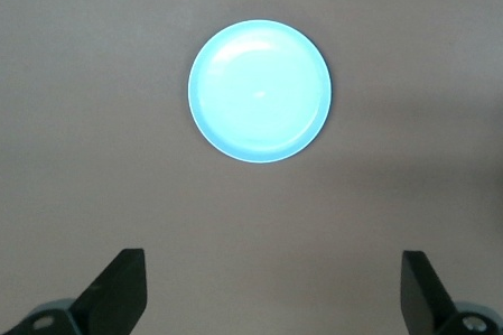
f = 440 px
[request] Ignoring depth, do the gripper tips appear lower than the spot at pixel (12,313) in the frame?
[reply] no
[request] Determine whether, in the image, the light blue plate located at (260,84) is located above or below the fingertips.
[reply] above
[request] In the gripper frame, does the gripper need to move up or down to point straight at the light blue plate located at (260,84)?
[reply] up
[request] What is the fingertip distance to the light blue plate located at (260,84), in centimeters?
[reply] approx. 42.7 cm
